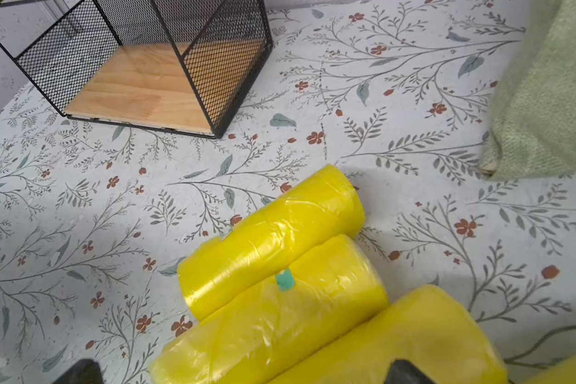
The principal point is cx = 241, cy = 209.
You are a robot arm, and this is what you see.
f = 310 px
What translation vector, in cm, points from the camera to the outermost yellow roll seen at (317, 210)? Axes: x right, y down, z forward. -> 5.1, 0.4, 20.8
